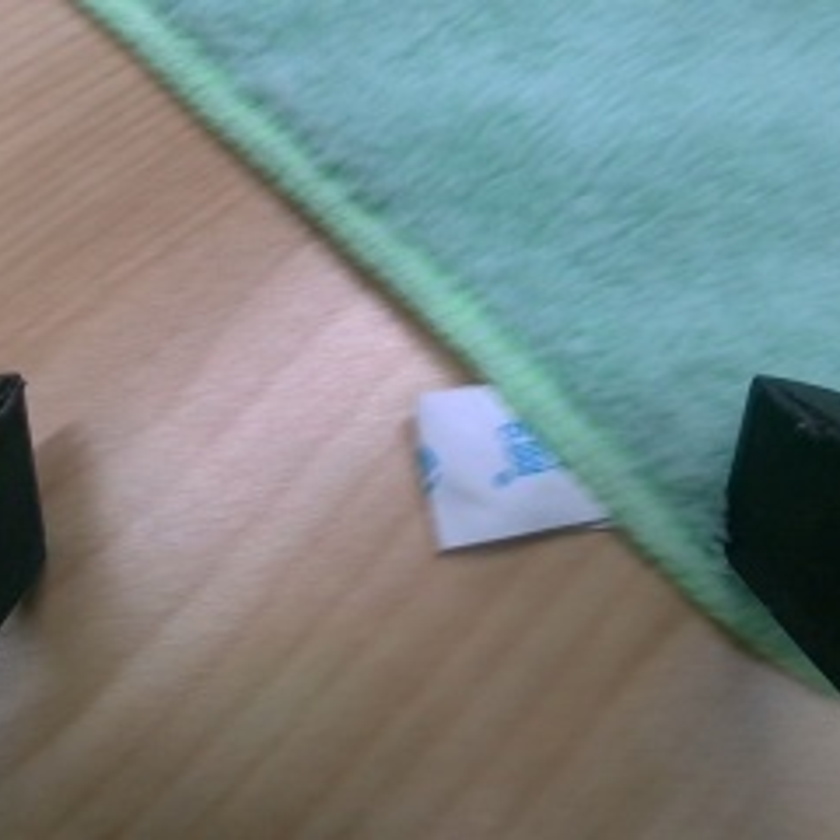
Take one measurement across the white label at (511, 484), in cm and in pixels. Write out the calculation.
True size: about 2.0 cm
Edges: (495, 394), (521, 536)
Size in pixels = sqrt((521 - 495)^2 + (536 - 394)^2) = 144 px
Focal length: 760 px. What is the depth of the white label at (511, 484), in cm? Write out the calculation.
Distance = focal length * true size / size in pixels = 760 * 2.0 / 144 = 10.6 cm
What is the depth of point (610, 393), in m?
0.107
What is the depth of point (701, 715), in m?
0.096
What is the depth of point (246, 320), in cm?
10.8
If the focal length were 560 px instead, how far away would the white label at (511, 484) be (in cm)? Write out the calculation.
Distance = focal length * true size / size in pixels = 560 * 2.0 / 144 = 7.8 cm
